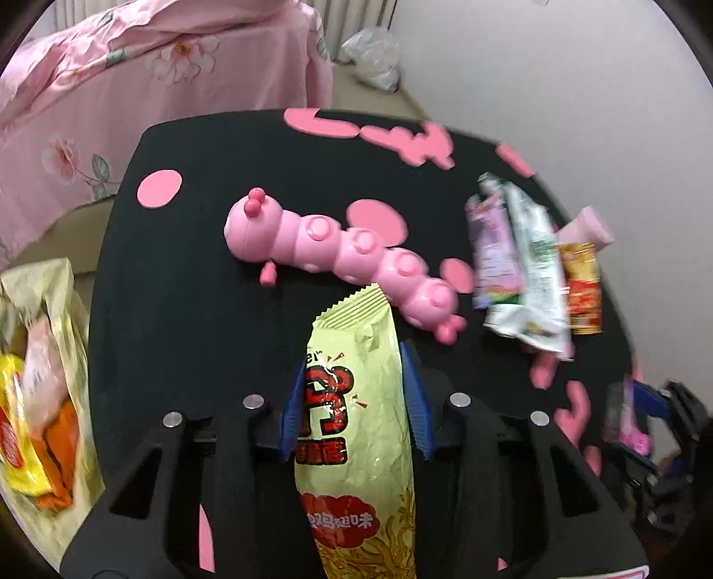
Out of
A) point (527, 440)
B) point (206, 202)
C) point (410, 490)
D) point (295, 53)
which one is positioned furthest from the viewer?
point (295, 53)

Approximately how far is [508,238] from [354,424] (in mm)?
162

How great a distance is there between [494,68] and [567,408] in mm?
1146

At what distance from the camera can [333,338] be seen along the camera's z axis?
0.112 metres

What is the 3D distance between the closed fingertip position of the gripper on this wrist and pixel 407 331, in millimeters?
38

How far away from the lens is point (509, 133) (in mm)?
760

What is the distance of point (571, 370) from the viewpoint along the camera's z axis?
0.567 feet

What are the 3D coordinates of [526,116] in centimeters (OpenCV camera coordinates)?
(58.5, -56.6, 66.0)

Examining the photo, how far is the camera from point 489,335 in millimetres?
167

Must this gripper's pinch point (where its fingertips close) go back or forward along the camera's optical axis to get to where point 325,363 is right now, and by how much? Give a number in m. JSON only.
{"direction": "back", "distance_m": 0.025}

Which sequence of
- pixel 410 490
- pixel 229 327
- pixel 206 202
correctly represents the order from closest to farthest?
pixel 410 490
pixel 229 327
pixel 206 202

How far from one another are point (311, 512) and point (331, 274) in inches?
4.84

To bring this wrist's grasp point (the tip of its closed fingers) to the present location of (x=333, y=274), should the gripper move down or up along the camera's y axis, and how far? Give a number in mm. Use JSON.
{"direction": "up", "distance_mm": 40}

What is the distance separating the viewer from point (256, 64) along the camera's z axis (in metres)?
0.273

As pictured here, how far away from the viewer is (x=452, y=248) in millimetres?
198

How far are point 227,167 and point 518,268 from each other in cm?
22.4

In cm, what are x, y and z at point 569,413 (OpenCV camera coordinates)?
(17.5, 10.5, 15.2)

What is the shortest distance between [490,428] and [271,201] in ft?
0.442

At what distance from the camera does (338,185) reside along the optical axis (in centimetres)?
19.9

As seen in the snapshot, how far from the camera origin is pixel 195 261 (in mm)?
140

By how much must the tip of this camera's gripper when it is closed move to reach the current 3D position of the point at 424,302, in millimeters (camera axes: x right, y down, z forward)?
(37, -25, 9)

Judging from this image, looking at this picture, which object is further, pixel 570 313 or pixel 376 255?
pixel 570 313

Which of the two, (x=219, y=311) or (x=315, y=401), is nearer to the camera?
(x=315, y=401)

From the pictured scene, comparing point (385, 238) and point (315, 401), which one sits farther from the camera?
point (385, 238)

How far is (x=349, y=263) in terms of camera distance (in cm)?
14.3

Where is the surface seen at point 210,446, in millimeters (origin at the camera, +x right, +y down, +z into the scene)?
(-42, 48, 62)

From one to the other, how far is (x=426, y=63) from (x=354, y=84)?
502 mm
